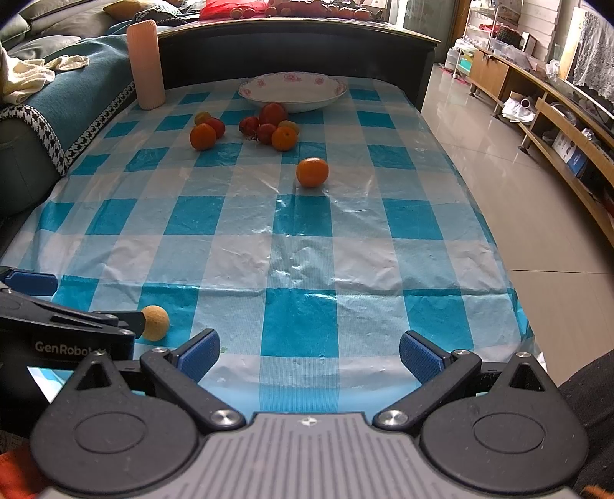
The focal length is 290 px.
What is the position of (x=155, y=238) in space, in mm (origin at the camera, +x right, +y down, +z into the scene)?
(-153, -28, 256)

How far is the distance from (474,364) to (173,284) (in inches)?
8.95

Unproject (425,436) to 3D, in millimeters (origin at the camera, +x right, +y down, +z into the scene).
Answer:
(24, 35, 48)

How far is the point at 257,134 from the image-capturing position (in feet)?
1.137

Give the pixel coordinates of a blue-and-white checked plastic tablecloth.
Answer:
(299,238)

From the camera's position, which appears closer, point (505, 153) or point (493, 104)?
point (505, 153)

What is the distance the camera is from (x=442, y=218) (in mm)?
280

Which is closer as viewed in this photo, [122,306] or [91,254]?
[122,306]

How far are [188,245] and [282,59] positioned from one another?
18.55 inches

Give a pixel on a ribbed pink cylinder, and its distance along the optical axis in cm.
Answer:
(144, 63), 36.1 cm

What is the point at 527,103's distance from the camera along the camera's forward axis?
39.16 inches

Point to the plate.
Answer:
(250, 91)

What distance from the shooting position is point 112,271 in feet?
0.757

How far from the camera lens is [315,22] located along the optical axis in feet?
1.310

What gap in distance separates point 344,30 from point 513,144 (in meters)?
1.215

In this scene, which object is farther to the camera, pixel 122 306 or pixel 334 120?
pixel 334 120

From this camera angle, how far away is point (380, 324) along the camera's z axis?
21.1cm

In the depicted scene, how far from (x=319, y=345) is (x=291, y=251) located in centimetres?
9.0

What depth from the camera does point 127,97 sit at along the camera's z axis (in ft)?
1.449

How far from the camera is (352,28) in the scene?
0.411 meters
